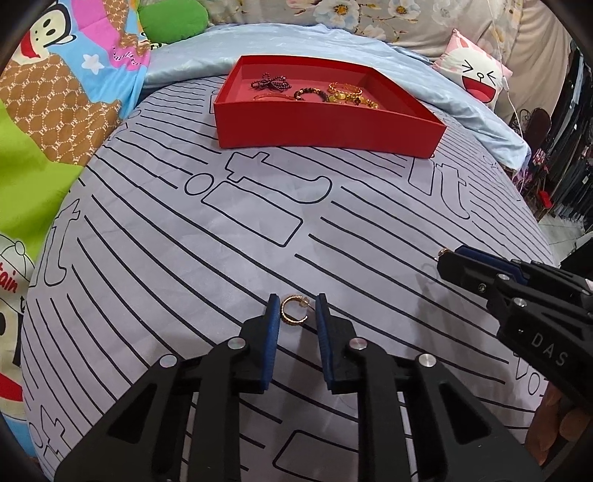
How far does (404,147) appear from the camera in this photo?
0.216 meters

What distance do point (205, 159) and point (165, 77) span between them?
302 mm

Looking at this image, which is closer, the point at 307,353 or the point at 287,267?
the point at 307,353

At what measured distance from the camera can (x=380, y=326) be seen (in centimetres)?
12.5

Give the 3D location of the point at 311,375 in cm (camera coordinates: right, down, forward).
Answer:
(0.8, 7.2, 10.7)

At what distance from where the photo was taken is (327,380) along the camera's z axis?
0.068 m

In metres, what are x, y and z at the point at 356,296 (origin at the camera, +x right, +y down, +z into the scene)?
(0.037, 0.034, 0.135)

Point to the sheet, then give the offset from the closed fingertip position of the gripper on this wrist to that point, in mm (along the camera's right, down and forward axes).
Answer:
(185,260), offset (-72, -22, 5)

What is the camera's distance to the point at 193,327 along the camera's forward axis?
114 millimetres

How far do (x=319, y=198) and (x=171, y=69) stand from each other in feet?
1.307

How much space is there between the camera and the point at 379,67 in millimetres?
400

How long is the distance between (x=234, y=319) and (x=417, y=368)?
3.81 inches

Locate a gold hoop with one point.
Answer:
(294, 310)

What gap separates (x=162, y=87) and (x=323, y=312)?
0.476 metres

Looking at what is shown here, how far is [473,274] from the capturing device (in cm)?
9.7

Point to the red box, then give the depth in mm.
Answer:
[326,126], 188 mm

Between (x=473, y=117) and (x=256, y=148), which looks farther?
(x=473, y=117)

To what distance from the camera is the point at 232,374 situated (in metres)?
0.061

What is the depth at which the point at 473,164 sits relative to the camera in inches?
9.94

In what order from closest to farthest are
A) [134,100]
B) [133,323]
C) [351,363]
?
[351,363]
[133,323]
[134,100]
